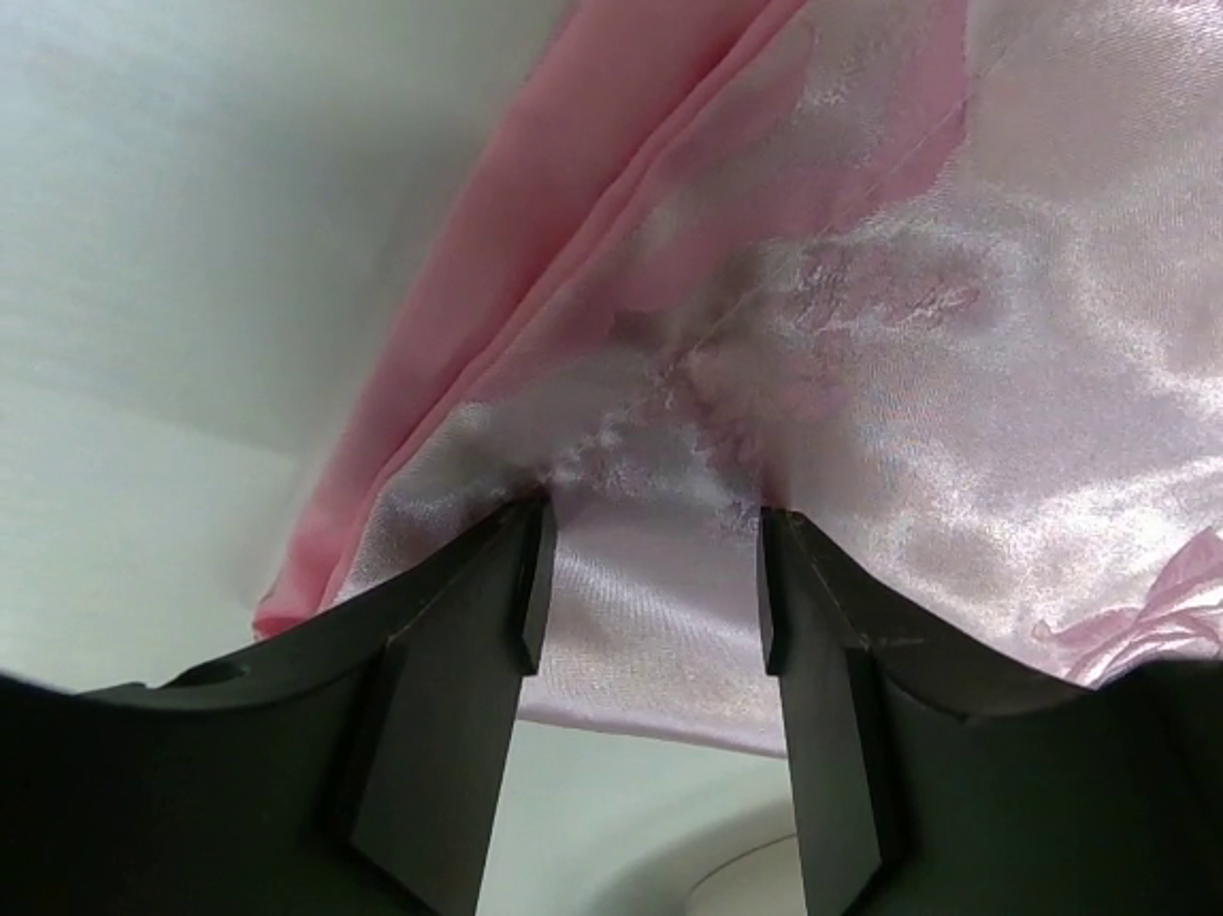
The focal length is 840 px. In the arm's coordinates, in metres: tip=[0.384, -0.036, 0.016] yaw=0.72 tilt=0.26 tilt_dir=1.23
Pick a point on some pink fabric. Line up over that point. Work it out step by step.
Pink fabric: pixel (964, 267)
Where the gripper would land: (647, 522)
Error right in the picture: about 0.046 m
Error up in the picture: about 0.050 m
Picture right, in the arm's axes = (cos(yaw), sin(yaw)) = (cos(0.72), sin(0.72)) = (0.752, 0.659)
Picture up, in the arm's axes = (-sin(yaw), cos(yaw)) = (-0.659, 0.752)
Move = error right * picture right + error up * picture up = 0.046 * (0.752, 0.659) + 0.050 * (-0.659, 0.752) = (0.002, 0.068) m
Goal = tip + move = (0.384, -0.036) + (0.002, 0.068) = (0.386, 0.032) m
Length of the move = sqrt(0.002^2 + 0.068^2) = 0.068 m
Lined up before the move (within 0.02 m)? 0.068 >= 0.02, so no
